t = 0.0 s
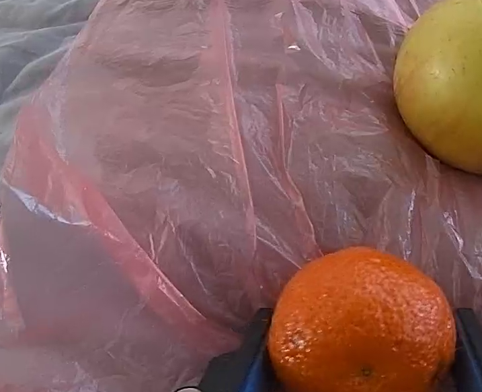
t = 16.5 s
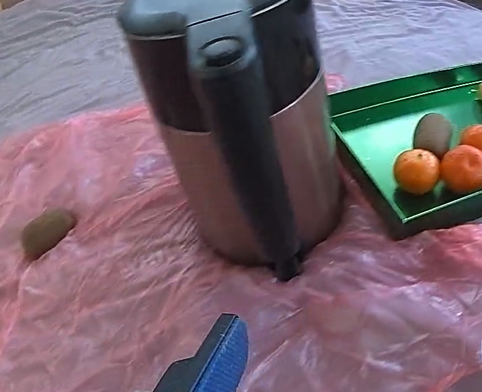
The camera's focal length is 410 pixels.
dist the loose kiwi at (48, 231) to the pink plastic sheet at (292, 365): 30.8 centimeters
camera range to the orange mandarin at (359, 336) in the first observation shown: 8.2 centimeters
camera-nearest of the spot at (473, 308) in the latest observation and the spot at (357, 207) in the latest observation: the spot at (473, 308) in the latest observation
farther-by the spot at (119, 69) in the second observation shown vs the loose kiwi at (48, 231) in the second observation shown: 33.3 centimeters
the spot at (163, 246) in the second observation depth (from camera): 40.0 centimeters
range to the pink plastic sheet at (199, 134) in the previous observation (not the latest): 13.5 centimeters
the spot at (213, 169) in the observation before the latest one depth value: 12.8 centimeters
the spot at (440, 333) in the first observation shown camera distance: 8.3 centimeters
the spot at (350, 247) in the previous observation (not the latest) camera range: 11.2 centimeters
